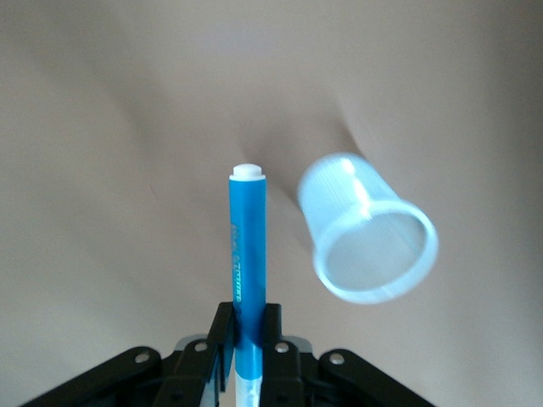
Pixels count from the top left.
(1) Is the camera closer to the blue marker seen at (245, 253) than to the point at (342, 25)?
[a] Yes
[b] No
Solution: [a] Yes
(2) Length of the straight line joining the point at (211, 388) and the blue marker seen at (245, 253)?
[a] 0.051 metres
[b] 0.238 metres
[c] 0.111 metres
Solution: [a] 0.051 metres
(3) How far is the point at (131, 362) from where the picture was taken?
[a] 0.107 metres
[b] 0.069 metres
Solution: [a] 0.107 metres
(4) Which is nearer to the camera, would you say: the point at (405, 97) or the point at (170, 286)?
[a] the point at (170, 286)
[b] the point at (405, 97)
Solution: [b] the point at (405, 97)
